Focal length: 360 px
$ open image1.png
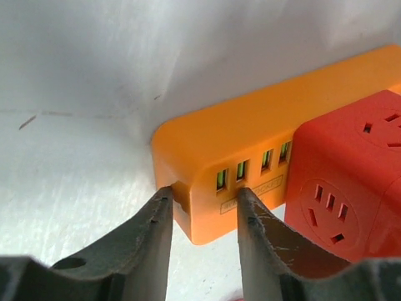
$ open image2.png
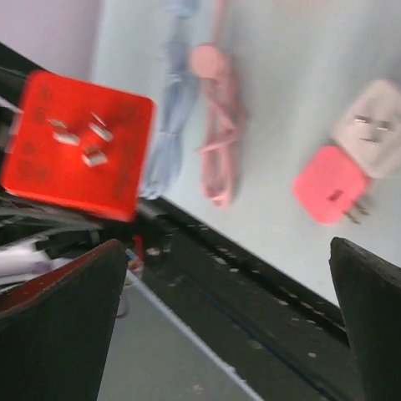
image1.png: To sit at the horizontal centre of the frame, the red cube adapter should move left.
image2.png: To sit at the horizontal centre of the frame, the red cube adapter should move right.
